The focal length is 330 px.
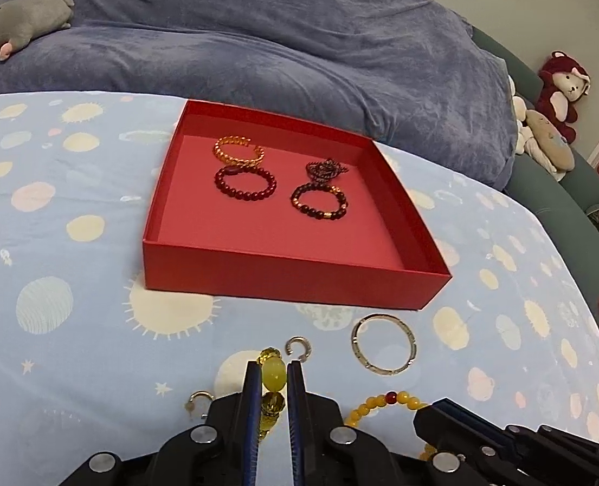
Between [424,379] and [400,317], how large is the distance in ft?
0.199

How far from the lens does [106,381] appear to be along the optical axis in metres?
0.164

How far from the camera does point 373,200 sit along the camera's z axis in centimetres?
40.3

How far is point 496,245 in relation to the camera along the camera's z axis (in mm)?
458

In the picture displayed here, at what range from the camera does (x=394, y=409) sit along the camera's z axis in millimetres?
215

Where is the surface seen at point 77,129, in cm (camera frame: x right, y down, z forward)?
(-27.2, -15.3, 33.6)

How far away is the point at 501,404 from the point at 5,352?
0.408m

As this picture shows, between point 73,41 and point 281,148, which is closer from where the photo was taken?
point 281,148

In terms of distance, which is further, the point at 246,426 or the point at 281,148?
the point at 281,148

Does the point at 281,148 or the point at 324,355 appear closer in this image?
the point at 324,355

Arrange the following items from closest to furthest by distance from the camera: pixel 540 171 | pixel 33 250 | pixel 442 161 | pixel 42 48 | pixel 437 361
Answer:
pixel 33 250, pixel 437 361, pixel 42 48, pixel 442 161, pixel 540 171

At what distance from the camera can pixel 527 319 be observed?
35.8 centimetres

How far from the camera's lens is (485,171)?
1121 millimetres

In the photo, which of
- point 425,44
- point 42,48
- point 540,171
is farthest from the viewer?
point 540,171

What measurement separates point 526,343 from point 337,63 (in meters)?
1.149

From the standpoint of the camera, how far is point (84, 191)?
26.7 cm

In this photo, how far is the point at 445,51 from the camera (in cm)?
120.6

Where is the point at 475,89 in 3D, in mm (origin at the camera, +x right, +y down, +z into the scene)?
(759, -678, 1184)

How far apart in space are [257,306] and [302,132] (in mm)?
252

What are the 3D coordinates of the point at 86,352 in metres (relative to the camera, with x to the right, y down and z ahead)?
(-0.134, 0.066, 0.171)

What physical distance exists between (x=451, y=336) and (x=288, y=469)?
7.88 inches

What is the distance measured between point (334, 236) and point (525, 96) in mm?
2122

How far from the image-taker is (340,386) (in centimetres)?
21.6
